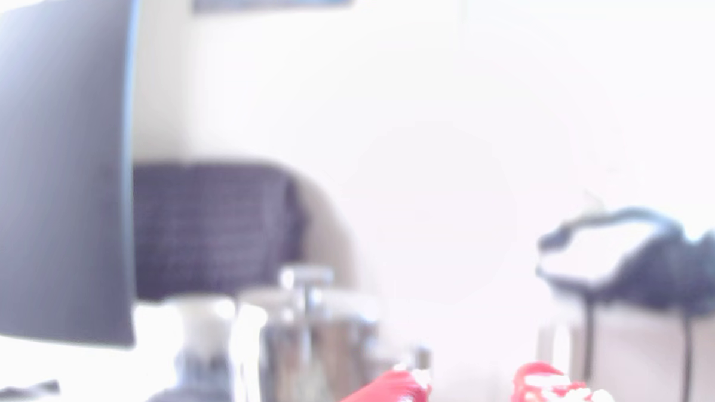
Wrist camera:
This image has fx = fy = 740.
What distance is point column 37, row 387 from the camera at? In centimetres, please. 65.5 cm
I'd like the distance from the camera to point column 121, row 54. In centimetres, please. 61.9 cm
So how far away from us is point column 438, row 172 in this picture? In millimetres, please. 1418 mm
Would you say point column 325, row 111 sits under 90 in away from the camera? yep
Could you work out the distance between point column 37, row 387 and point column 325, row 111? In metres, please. 0.901 m
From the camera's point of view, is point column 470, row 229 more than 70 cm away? yep
